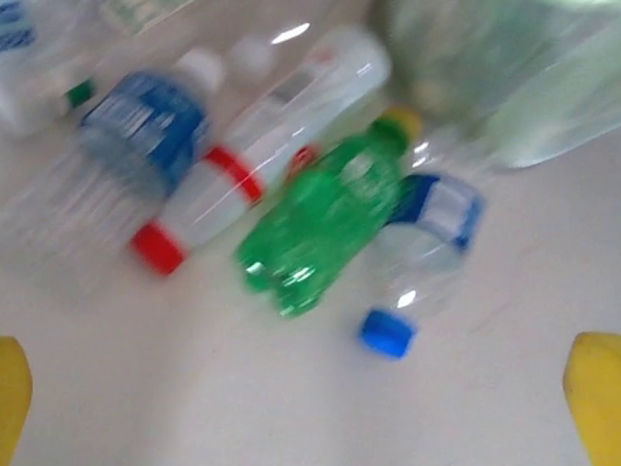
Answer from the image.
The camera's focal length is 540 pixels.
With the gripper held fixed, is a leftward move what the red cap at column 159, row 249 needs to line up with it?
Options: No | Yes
No
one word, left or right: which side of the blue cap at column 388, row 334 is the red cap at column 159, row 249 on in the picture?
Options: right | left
left
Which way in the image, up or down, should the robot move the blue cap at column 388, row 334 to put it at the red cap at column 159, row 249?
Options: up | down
up
